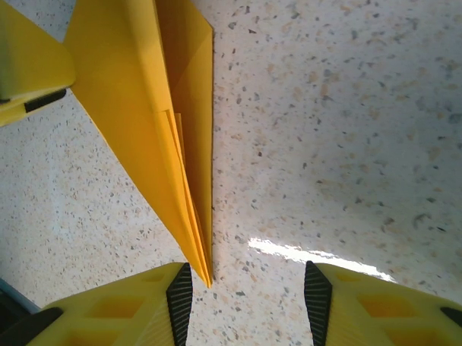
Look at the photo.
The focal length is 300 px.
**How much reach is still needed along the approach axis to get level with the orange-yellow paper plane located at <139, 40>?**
3 inches

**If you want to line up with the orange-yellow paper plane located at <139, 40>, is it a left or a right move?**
left

